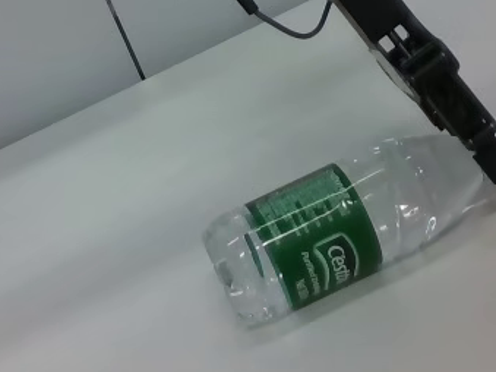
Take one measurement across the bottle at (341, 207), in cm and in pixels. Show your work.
Actual size ≈ 6.0 cm
Opposite edges: (323, 167), (372, 272)
Size in pixels = √((372 − 323)² + (272 − 167)²) = 116 px
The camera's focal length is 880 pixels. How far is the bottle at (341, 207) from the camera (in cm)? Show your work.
Depth = focal length × actual size ÷ size in pixels = 880 × 6.0 ÷ 116 = 45.5 cm
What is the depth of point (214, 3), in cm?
91.4
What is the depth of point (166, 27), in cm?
91.1
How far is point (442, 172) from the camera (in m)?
0.477
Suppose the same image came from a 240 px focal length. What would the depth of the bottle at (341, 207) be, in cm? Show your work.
Depth = focal length × actual size ÷ size in pixels = 240 × 6.0 ÷ 116 = 12.4 cm
